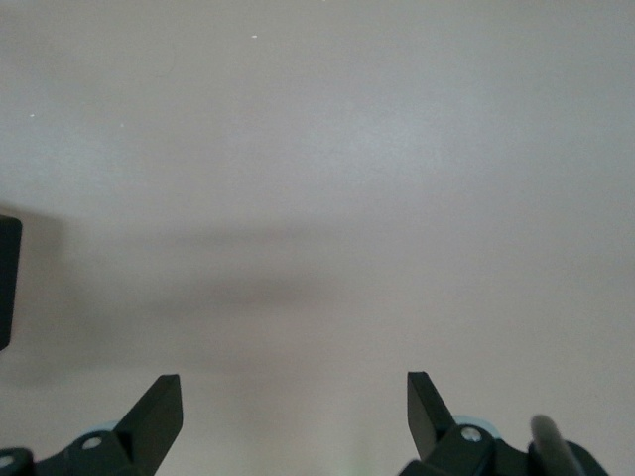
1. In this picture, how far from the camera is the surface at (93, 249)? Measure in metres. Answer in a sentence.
The surface at (93, 249) lies at roughly 0.620 m from the camera.
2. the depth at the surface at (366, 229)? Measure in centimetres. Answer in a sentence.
The z-distance from the camera to the surface at (366, 229) is 60.5 cm.
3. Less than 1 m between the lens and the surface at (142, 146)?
yes
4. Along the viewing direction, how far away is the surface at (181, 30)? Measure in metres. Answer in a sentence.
The surface at (181, 30) sits 0.565 m from the camera.
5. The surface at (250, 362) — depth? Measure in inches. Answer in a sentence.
The surface at (250, 362) appears at a camera distance of 25.3 in.
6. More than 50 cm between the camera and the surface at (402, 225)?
yes
